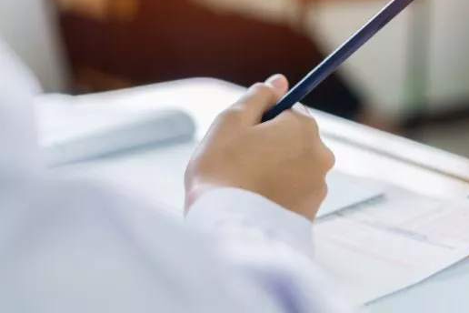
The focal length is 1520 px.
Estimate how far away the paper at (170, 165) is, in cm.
99.0
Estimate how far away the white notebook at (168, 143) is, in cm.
103.6
